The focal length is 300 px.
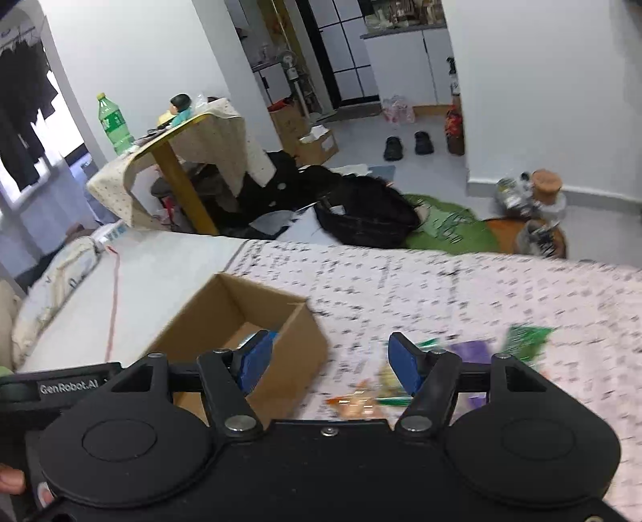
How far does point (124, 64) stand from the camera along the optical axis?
3.356ft

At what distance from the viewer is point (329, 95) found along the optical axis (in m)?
2.861

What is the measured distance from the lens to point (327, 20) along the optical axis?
2.240 meters

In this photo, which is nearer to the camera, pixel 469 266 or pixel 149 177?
pixel 469 266

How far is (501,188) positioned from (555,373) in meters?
0.982

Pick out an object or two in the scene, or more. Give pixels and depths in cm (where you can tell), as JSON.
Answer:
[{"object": "black bag", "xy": [361, 217], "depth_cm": 104.8}, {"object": "orange packet", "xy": [353, 404], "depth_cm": 27.4}, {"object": "box", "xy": [297, 341], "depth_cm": 28.9}, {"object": "green mat", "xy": [450, 229], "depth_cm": 111.4}, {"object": "small draped table", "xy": [185, 133]}, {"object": "green bottle", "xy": [114, 125], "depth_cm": 70.3}]

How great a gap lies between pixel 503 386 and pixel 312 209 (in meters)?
1.175

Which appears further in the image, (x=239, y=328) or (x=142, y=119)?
(x=142, y=119)

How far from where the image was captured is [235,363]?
93mm

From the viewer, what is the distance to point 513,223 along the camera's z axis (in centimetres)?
101.2

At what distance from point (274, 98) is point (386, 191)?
1957 millimetres

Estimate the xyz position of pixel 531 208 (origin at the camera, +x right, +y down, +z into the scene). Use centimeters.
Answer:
(78.6, -21.8, 95.7)

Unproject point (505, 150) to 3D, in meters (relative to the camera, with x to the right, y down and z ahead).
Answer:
(0.731, -0.475, 1.023)

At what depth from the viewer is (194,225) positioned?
3.519 feet

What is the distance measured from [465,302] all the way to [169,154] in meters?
0.999

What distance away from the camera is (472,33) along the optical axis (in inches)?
29.25

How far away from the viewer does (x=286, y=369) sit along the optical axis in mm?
278

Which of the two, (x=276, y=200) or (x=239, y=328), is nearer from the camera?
(x=239, y=328)
